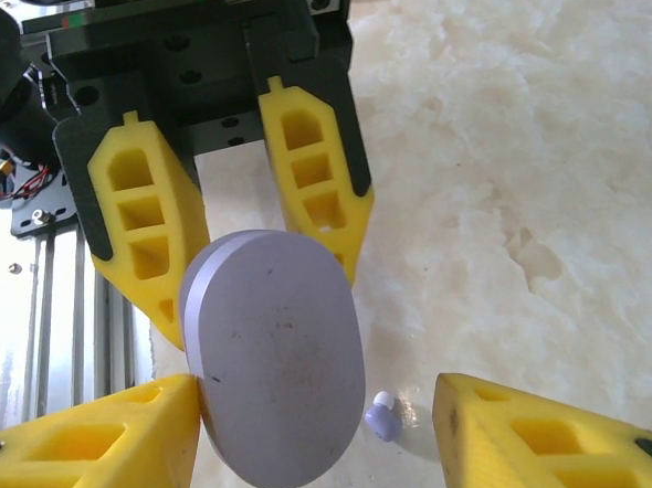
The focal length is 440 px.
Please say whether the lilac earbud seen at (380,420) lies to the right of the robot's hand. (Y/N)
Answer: Y
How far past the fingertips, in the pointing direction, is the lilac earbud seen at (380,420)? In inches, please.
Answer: 4.5
